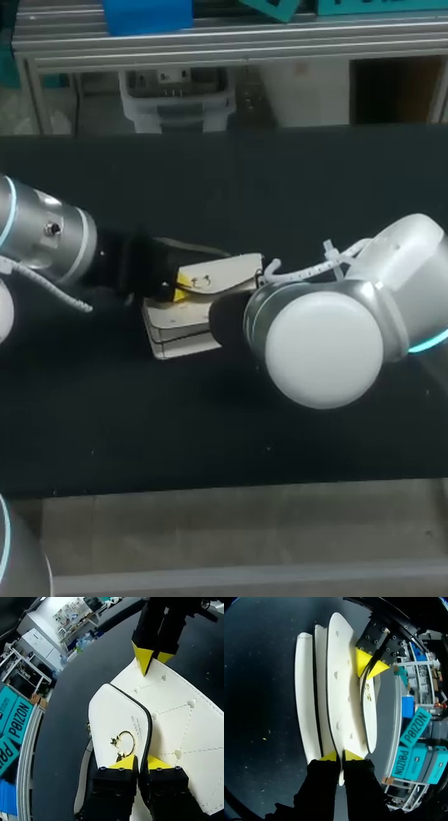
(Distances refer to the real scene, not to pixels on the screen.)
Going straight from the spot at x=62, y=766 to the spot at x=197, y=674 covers 12.2 inches.
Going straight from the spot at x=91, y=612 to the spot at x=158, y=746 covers 193.6 inches.
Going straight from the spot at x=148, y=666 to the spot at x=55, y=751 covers 11.8 inches.
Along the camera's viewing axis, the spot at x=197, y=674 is 6.4 inches out.
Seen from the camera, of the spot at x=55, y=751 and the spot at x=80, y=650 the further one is the spot at x=80, y=650.
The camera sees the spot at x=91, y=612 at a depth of 145.4 inches.
